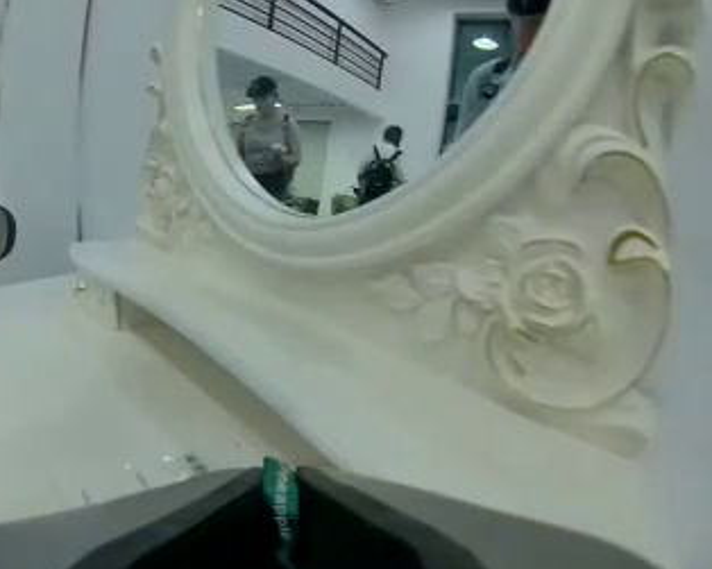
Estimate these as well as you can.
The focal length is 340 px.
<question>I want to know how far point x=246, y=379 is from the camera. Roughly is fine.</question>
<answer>Close to 23 cm.</answer>
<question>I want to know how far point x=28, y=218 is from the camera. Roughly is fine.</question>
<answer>Point x=28, y=218 sits about 72 cm away.</answer>
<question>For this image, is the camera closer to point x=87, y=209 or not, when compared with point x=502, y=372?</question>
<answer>No.</answer>
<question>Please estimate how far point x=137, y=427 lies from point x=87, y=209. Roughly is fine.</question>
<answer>Straight line: 90 cm.</answer>
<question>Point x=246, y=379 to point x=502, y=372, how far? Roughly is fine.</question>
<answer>approx 19 cm</answer>
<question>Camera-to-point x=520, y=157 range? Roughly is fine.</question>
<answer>The depth is 21 cm.</answer>
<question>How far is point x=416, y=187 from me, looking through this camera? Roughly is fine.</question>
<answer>25 cm from the camera.</answer>
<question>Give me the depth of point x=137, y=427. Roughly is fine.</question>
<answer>25 cm from the camera.</answer>
